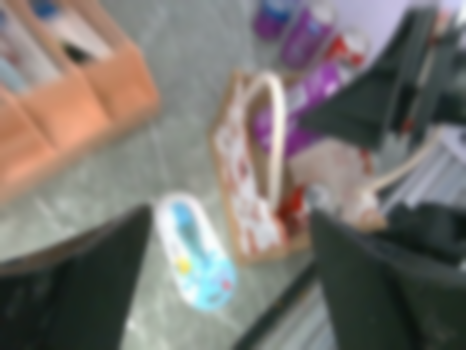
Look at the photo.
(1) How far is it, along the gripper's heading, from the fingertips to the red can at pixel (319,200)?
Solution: Roughly 12.2 cm ahead of the tips.
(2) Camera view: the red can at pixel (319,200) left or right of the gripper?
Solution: Right, no doubt.
